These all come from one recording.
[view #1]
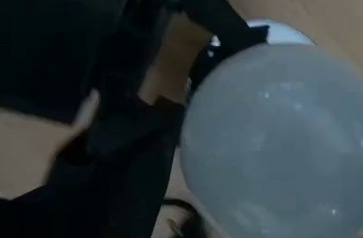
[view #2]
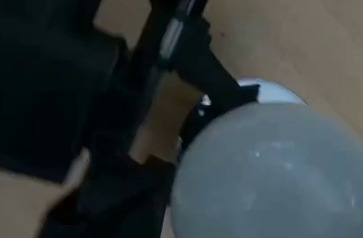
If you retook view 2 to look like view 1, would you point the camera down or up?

Down

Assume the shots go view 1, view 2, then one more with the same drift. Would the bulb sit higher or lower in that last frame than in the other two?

Lower

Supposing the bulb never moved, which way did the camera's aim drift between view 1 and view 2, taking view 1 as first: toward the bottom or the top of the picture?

The top

